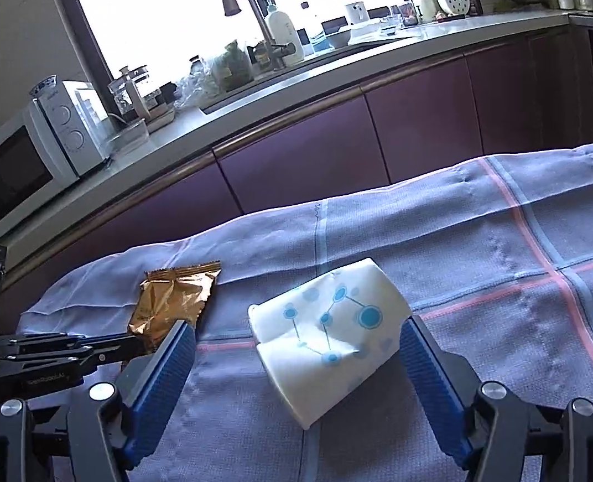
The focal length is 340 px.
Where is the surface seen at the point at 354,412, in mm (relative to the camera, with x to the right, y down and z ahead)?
(31, 91, 162)

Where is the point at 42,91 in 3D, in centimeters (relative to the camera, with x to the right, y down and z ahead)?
(-64.1, -37.6, 61.6)

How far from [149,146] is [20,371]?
1.937ft

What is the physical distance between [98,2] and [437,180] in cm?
133.4

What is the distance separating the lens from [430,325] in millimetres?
187

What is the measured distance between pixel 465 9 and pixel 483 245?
1.45m

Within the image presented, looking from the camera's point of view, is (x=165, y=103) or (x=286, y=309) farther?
(x=165, y=103)

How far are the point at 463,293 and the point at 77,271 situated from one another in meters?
0.49

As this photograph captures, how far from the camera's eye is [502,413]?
64 mm

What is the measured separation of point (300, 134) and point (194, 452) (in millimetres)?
593

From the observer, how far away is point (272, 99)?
606 mm

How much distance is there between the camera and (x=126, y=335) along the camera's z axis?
248mm

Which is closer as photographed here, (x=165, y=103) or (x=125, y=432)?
(x=125, y=432)

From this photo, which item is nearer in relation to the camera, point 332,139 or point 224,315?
point 224,315

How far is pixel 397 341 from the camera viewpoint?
0.15 metres

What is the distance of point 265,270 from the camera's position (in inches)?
11.15

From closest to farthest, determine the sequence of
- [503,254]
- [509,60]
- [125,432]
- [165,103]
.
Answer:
[125,432]
[503,254]
[509,60]
[165,103]

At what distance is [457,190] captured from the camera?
0.856 ft

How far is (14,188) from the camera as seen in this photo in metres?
0.65

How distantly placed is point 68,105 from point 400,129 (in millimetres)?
795

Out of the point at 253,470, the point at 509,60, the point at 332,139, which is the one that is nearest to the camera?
the point at 253,470

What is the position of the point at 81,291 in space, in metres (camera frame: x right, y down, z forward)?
(-0.266, 0.064, 0.358)

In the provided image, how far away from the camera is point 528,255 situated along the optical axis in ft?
0.63
